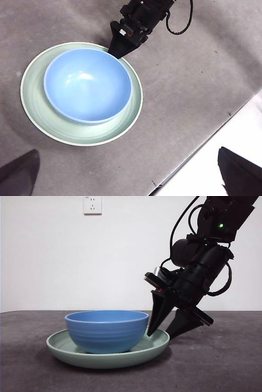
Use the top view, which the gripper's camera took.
How big is the depth gap between the spot at [151, 43] and the spot at [147, 160]?
1) 8.1 cm
2) 12.9 cm
3) 32.7 cm
4) 20.6 cm
Answer: 2
Let me know the depth of the plate at [40, 112].
1) 38.4 cm
2) 21.5 cm
Answer: 1
The bowl at [88, 85] is less than 90 cm from camera, true?
1) Yes
2) No
Answer: 1
What is the direct line distance between the bowl at [88, 85] and the plate at [40, 112]?
1) 4.7 cm
2) 9.6 cm
3) 19.3 cm
Answer: 2
How distant is the spot at [183, 9] from the spot at [147, 160]?
1) 40.9 cm
2) 19.1 cm
Answer: 1
please estimate depth for the spot at [111, 172]
1) 24.9 cm
2) 16.3 cm
3) 38.2 cm
Answer: 3
Depth of the spot at [222, 97] from the viewer?
1) 51.4 cm
2) 17.8 cm
3) 30.2 cm
Answer: 1
I'd like the distance from the camera to the spot at [244, 40].
1) 62.6 cm
2) 195.2 cm
3) 110.5 cm
Answer: 1
